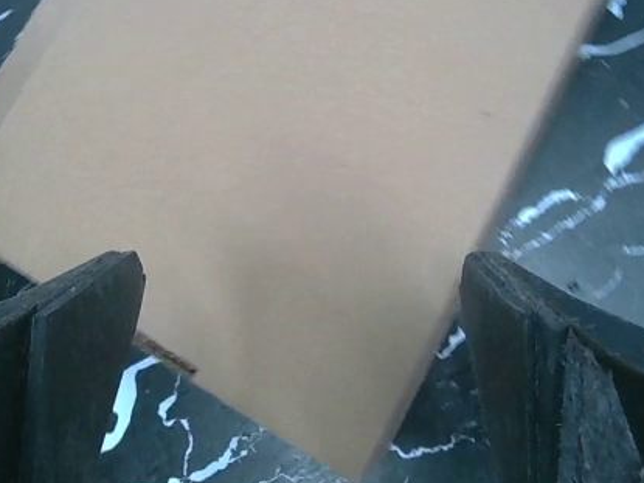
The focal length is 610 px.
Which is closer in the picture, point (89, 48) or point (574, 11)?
point (574, 11)

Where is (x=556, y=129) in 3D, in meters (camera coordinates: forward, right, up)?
(0.246, 0.096, 0.046)

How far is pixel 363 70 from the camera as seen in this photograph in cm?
20.3

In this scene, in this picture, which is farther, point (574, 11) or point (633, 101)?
point (633, 101)

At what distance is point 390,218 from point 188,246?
2.68 inches

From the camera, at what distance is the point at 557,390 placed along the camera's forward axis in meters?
0.096

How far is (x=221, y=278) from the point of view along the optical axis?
0.201 meters

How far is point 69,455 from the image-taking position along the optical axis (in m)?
0.110

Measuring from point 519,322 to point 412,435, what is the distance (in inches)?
5.58

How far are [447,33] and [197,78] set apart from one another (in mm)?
89

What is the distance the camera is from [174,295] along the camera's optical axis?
0.204 metres

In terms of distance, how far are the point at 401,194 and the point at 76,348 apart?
112 mm

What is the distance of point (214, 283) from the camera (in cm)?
20.2

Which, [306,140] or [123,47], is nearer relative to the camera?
[306,140]

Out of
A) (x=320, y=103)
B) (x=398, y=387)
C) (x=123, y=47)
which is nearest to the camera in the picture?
(x=398, y=387)

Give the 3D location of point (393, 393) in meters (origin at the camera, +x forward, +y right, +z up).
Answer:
(0.184, 0.021, -0.045)

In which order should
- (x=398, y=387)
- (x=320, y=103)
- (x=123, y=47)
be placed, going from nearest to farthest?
(x=398, y=387), (x=320, y=103), (x=123, y=47)

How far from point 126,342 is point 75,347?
0.103 feet

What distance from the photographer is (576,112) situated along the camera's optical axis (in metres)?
0.246

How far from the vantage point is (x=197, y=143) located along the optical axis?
212 mm

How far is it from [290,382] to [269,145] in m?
0.078

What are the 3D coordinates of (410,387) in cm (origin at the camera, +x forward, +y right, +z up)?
(18.7, 2.7, -4.4)

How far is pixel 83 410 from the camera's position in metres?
0.116
